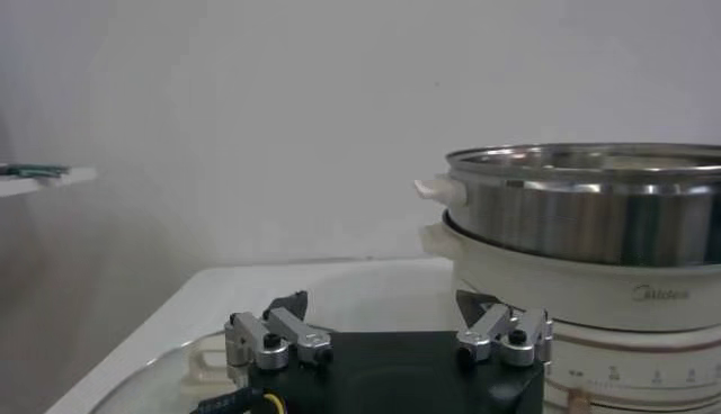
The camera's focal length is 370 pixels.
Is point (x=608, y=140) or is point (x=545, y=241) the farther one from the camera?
point (x=608, y=140)

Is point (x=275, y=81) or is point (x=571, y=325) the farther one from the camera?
point (x=275, y=81)

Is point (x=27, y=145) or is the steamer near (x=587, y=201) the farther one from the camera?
point (x=27, y=145)

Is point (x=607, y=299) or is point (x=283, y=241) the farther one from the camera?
point (x=283, y=241)

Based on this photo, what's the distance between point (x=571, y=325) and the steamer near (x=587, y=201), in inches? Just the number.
4.0

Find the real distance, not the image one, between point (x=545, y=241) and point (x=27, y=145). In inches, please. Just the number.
32.4

